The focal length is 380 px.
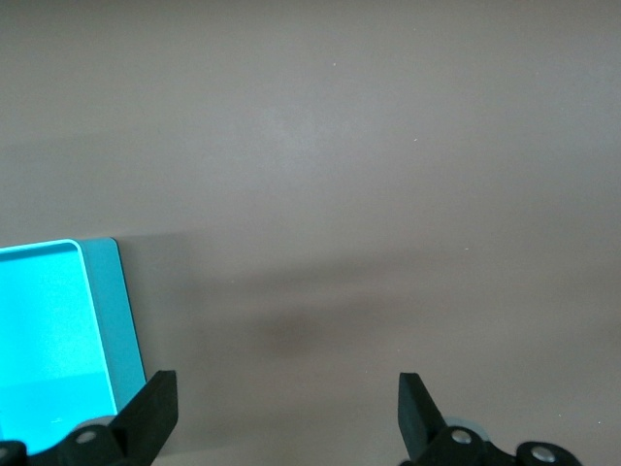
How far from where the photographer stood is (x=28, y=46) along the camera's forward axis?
1.628 ft

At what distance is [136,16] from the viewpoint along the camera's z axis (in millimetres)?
495

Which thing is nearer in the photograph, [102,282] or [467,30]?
[102,282]

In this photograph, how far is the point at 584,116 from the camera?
52.5 centimetres

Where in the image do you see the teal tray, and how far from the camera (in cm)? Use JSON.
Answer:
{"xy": [108, 311], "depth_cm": 47.7}

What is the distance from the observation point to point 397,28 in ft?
1.655

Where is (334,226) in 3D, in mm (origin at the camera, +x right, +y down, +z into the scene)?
(30, -15, 536)

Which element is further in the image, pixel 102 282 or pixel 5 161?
pixel 5 161

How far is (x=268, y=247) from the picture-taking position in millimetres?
538

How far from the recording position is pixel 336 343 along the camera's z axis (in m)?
0.558

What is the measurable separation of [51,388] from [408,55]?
0.703m

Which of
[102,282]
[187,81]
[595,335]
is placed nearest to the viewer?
[102,282]

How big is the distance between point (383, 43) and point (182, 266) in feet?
1.367

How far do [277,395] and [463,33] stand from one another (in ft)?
1.903

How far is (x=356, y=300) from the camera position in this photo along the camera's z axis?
0.551 m

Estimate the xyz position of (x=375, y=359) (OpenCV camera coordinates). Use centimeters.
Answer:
(9.4, 18.4, 56.3)

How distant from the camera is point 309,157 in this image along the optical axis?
523 millimetres

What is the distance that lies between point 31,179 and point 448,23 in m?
0.612
